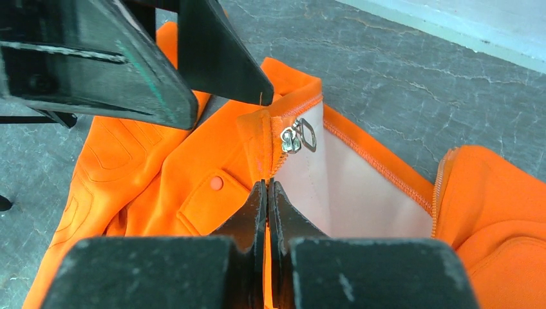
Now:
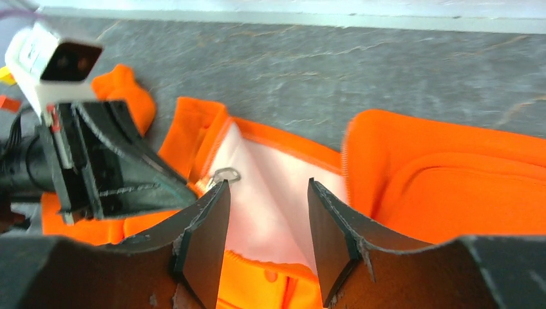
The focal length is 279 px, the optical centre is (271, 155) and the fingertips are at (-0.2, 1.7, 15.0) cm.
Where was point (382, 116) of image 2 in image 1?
[493, 159]
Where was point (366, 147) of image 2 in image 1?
[463, 184]
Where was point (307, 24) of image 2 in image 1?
[432, 34]
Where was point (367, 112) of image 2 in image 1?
[476, 148]
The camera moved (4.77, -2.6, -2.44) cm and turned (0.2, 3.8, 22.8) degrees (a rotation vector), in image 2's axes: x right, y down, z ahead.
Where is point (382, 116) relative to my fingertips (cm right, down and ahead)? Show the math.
In image 1: (493, 159)
Lens distortion: small
Corrected for the turn = (493, 159) rotated by (-0.2, -3.8, -22.8) degrees = (450, 81)
Shift in x = 450 − 382 = 68 px
Pixels from centre = 450 − 271 = 179 px
Depth = (focal length × move right − pixels from centre × move ahead) / shift = (279 × 4.77 − 179 × (-2.44)) / 68 = (1330.83 − (-436.76)) / 68 = 1767.59 / 68 = 26.0 cm
Right of the camera = (x − centre x) × depth / focal length = (382 − 271) × 26.0 / 279 = 10.3 cm
Down from the camera = (y − centre y) × depth / focal length = (116 − 155) × 26.0 / 279 = -3.6 cm
Offset = (right, down, depth) − fingertips = (10.3, -3.6, 26.0) − (-0.2, 1.7, 15.0) = (10.5, -5.3, 11.0) cm
Is that point where the fingertips would close? no
